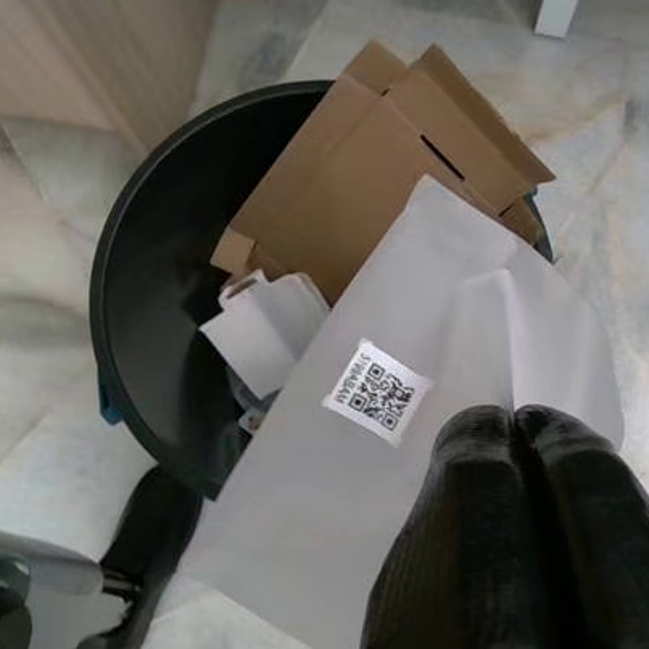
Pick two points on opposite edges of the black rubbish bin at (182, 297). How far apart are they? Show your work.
Actual size ≈ 22.2 cm
Edges: (147, 449), (229, 100)
Size in pixels = √((229 − 147)² + (449 − 100)²) = 359 px
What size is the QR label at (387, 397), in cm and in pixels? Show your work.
Actual size ≈ 1.7 cm
Edges: (343, 372), (413, 412)
Size in pixels = √((413 − 343)² + (412 − 372)²) = 81 px
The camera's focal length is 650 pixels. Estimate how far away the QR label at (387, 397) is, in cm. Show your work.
Distance from the camera = focal length × actual size ÷ size in pixels = 650 × 1.7 ÷ 81 = 13.6 cm
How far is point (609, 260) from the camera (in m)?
0.720
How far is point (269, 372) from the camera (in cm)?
56.5
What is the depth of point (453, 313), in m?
0.139
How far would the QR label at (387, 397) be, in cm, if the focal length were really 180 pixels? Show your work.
Distance from the camera = focal length × actual size ÷ size in pixels = 180 × 1.7 ÷ 81 = 3.8 cm
